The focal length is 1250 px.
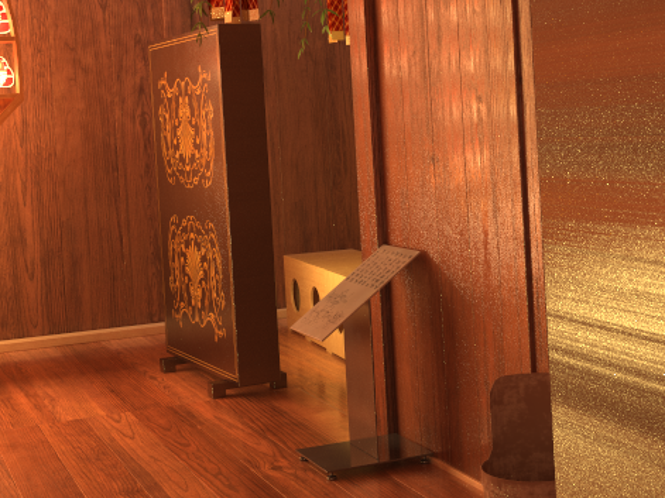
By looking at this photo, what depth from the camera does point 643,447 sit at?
35 centimetres

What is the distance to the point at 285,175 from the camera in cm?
593

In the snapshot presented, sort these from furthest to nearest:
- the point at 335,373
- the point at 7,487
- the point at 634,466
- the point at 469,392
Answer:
the point at 335,373, the point at 7,487, the point at 469,392, the point at 634,466

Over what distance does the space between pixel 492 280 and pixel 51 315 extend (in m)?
3.15

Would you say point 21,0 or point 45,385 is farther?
point 21,0

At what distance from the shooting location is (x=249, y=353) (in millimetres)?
4204

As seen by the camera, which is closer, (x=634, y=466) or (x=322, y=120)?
(x=634, y=466)

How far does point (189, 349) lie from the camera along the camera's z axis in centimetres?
464

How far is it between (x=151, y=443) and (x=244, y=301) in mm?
647

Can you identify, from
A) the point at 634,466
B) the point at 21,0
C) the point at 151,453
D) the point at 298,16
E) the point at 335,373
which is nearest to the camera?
the point at 634,466

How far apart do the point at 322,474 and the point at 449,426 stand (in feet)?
1.17

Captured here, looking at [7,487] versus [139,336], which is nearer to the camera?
[7,487]

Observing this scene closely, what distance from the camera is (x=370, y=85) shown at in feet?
11.3

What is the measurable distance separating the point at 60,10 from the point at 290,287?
1.59 metres

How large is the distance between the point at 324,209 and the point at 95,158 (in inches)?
43.8

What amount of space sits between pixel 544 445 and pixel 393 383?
93 cm

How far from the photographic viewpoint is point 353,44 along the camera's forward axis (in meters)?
3.52

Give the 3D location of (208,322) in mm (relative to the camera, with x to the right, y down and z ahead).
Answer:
(-432, 254, 4429)

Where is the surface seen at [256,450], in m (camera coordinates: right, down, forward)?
(-0.21, 0.56, 3.57)

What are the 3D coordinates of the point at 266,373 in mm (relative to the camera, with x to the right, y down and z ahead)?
(-219, 412, 4232)

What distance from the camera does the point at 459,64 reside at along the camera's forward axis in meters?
2.96

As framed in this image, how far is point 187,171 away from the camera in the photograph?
14.8ft

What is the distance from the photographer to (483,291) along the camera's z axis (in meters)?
2.96
